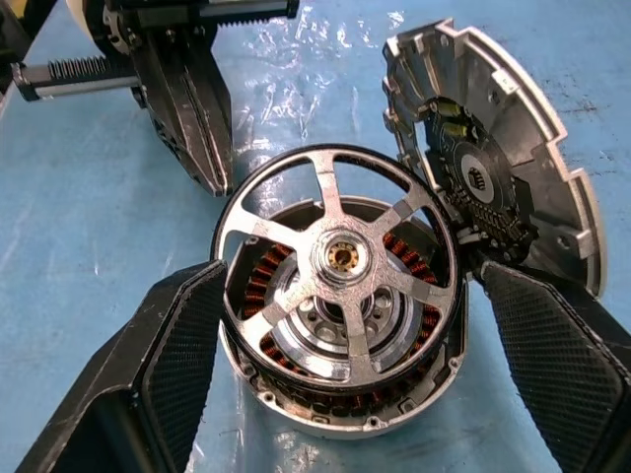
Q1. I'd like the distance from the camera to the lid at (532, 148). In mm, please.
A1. 87mm.

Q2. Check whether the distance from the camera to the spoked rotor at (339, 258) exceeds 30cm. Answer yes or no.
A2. No.

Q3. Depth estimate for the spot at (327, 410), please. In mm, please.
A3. 126mm.

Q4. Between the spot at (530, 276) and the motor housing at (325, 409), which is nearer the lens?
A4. The spot at (530, 276).

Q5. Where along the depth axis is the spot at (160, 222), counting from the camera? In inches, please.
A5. 8.0in.

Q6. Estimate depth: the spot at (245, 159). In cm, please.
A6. 22.9cm.

